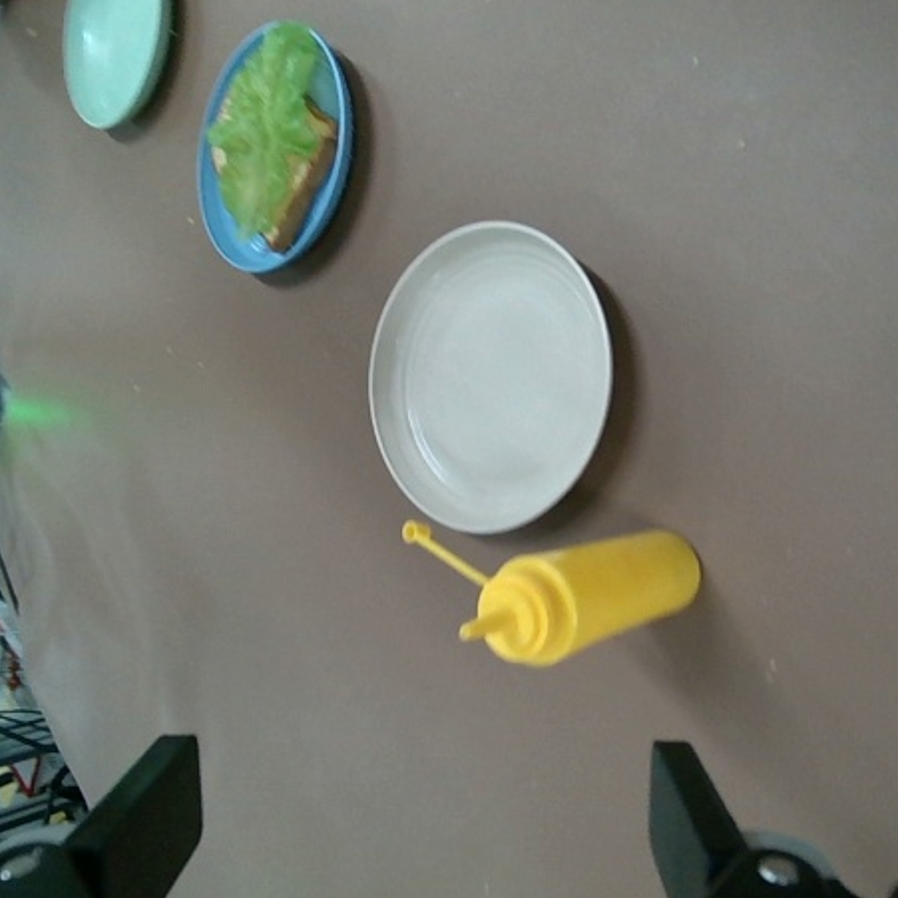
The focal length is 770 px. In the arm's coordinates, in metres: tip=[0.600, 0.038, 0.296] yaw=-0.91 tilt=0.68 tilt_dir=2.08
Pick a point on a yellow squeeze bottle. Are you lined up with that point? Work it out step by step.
Yellow squeeze bottle: pixel (554, 602)
Where the gripper would land if lowered vertically: (811, 578)
Error right in the picture ≈ -0.066 m
Error up in the picture ≈ 0.003 m
Picture right, in the arm's axes = (cos(yaw), sin(yaw)) = (cos(-0.91), sin(-0.91)) = (0.614, -0.790)
Picture up, in the arm's axes = (-sin(yaw), cos(yaw)) = (0.790, 0.614)
Move = error right * picture right + error up * picture up = -0.066 * (0.614, -0.790) + 0.003 * (0.790, 0.614) = (-0.038, 0.054) m
Target = tip + move = (0.600, 0.038) + (-0.038, 0.054) = (0.562, 0.092) m
Length of the move = sqrt((-0.038)^2 + 0.054^2) = 0.066 m
Lined up (within 0.02 m)? 0.066 >= 0.02, so no
